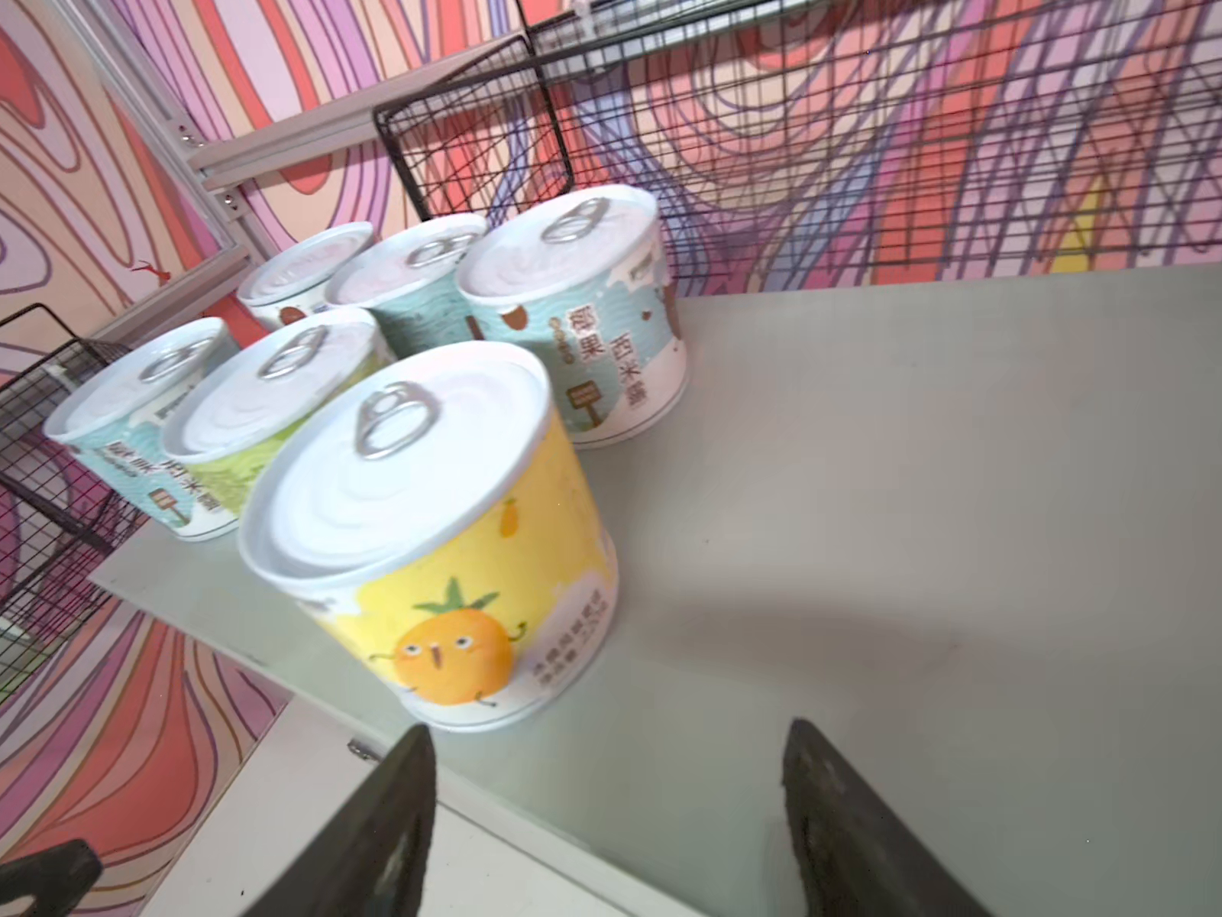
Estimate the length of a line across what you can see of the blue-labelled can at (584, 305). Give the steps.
True size ≈ 9.4 cm
Edges: (539, 205), (641, 430)
Size in the image = √((641 − 539)² + (430 − 205)²) = 247 px
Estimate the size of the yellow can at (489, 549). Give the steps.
True size ≈ 9.4 cm
Edges: (328, 404), (598, 647)
Size in the image = √((598 − 328)² + (647 − 404)²) = 363 px
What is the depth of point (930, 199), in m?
0.33
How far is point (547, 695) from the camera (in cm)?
12.9
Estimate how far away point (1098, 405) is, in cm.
14.2
